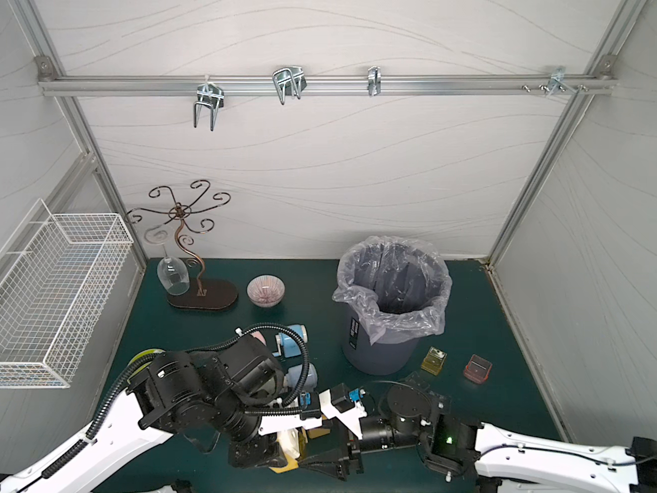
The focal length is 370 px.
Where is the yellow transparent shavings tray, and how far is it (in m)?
(434, 360), 0.995 m
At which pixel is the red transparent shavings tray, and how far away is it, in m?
(477, 370), 0.975 m
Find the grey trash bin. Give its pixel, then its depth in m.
(361, 358), 0.980 m
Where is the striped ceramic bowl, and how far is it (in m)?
(265, 290), 1.135 m
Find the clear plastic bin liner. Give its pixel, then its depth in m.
(395, 287), 0.973 m
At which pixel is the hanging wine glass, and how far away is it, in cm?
(173, 275), 91.4 cm
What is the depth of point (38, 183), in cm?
78.2
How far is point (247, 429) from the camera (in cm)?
50.4
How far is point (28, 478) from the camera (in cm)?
39.2
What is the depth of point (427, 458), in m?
0.546
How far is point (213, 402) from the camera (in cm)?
41.3
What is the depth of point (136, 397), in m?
0.412
